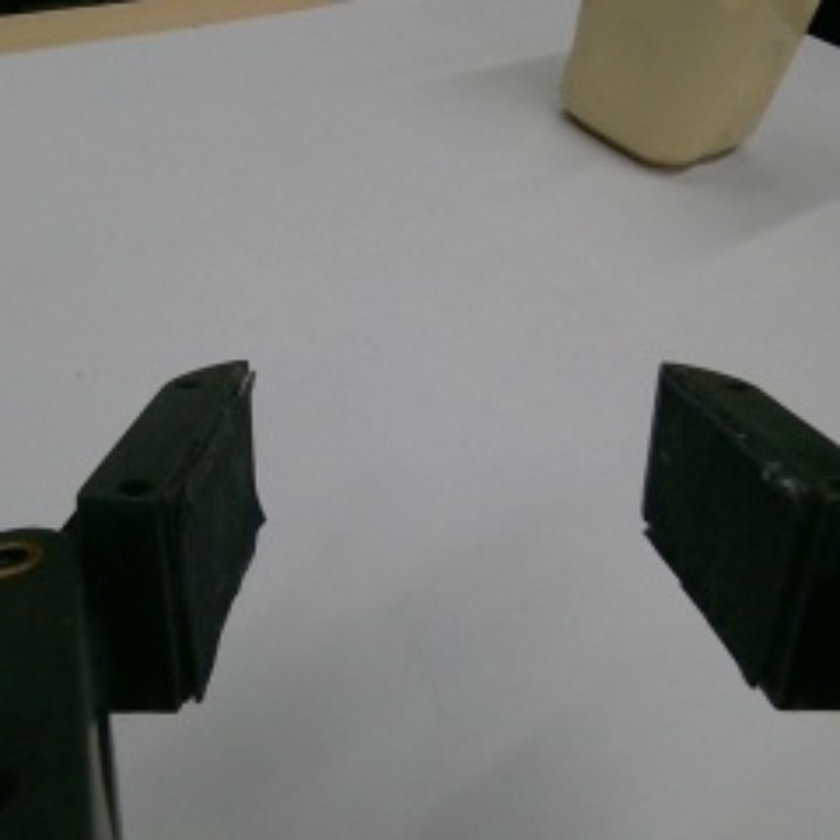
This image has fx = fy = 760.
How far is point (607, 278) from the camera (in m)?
0.293
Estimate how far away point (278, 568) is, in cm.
18.6
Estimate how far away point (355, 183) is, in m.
0.317
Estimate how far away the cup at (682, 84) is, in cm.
35.0
